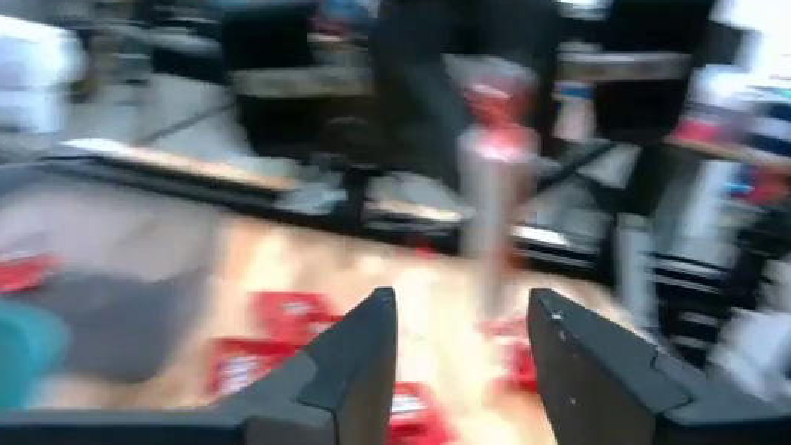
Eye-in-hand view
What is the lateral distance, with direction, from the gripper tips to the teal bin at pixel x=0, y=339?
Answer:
left by 22.2 cm
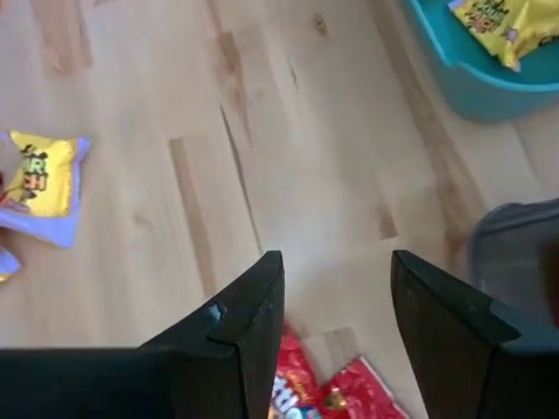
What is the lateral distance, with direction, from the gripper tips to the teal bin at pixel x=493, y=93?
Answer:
right by 7.3 cm
